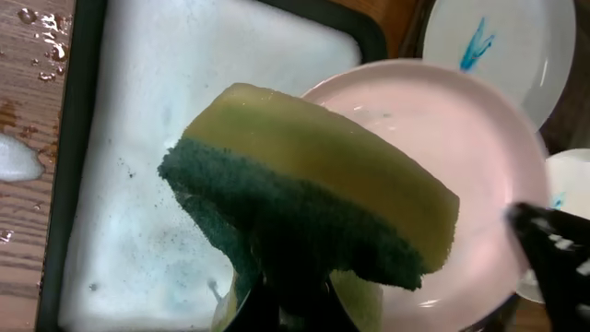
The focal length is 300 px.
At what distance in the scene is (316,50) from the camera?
0.22 m

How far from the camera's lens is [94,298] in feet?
0.69

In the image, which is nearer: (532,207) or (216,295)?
(532,207)

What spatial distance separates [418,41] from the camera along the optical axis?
261 millimetres

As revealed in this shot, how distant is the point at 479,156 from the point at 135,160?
22.5 cm

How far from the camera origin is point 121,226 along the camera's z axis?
207 mm

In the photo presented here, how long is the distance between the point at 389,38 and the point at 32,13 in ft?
0.81

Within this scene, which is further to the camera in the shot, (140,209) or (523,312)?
(523,312)

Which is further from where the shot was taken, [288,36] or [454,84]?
[288,36]

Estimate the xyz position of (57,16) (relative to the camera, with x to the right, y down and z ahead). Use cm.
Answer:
(-14.5, -9.2, 18.0)

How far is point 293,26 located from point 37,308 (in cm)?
25.6

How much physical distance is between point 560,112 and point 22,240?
0.53 metres

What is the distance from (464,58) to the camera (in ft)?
0.92

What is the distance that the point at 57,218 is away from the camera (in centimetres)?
19.1

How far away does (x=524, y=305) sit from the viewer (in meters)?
0.40

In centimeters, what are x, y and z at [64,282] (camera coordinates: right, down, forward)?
(-15.8, 7.9, 20.2)

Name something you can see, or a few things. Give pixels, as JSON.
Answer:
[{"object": "sponge", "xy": [313, 207]}]

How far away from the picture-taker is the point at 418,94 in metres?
0.18
